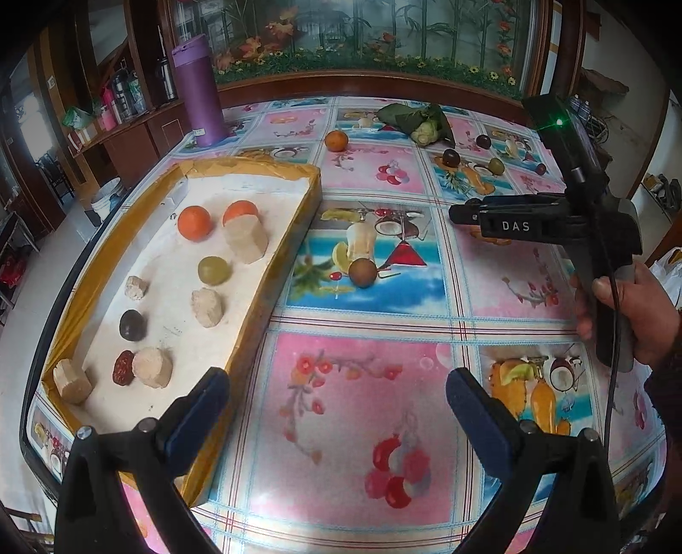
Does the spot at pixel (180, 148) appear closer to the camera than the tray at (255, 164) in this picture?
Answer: No
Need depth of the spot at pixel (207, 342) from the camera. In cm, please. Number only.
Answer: 17.5
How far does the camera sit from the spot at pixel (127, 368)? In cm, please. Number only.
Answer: 14.9
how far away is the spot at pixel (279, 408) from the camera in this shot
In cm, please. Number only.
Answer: 15.1
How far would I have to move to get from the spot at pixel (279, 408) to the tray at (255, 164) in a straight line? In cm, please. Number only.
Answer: 23.4
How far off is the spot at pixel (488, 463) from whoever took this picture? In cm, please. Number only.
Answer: 6.3
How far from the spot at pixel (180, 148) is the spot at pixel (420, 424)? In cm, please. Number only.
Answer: 55.3
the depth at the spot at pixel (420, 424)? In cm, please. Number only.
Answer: 14.2
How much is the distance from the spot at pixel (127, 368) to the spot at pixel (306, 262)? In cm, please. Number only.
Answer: 17.4
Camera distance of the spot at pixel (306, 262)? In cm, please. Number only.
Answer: 21.5
